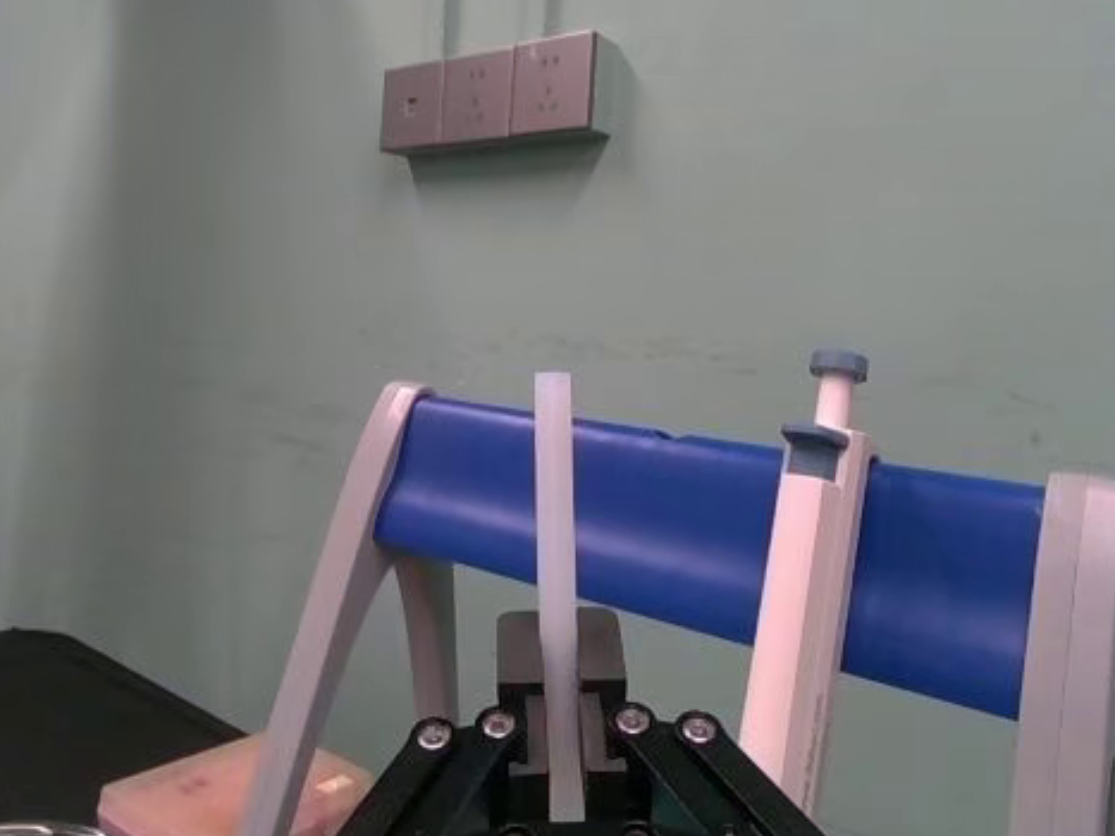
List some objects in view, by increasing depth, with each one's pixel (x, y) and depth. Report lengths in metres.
pink wall socket: [476, 106]; 0.901 m
pink wall socket: [411, 106]; 0.956 m

